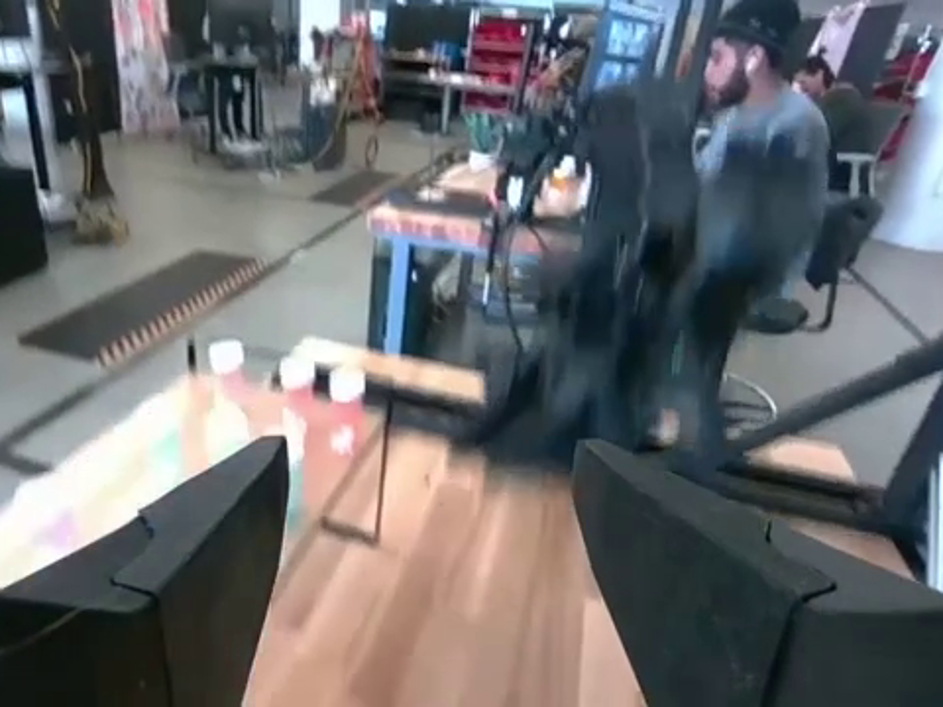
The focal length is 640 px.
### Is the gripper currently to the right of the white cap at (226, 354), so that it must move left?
yes

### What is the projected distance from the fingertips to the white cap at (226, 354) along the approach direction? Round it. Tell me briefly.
The white cap at (226, 354): 39 cm.

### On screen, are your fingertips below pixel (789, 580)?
No.

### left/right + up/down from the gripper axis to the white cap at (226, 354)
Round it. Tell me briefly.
Shift 14 cm left and 12 cm down.

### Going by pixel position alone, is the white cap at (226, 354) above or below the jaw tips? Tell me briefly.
In the photo, the white cap at (226, 354) is above the jaw tips.

